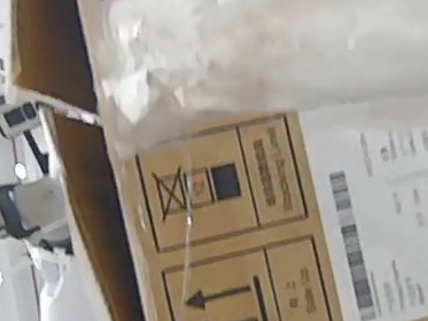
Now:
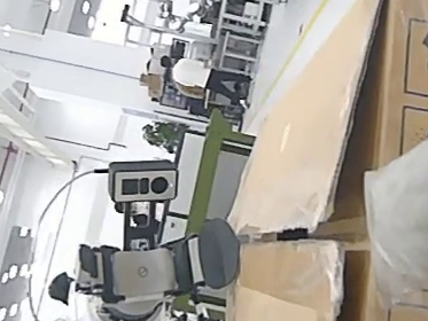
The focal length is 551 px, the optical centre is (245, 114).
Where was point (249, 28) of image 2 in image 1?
out of view
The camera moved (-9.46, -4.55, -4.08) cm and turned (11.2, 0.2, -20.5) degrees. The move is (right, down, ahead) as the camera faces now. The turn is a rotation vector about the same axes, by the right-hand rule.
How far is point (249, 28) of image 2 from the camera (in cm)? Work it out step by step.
Match in image 1: out of view, so can't triangulate
Estimated depth ≈ 571.7 cm
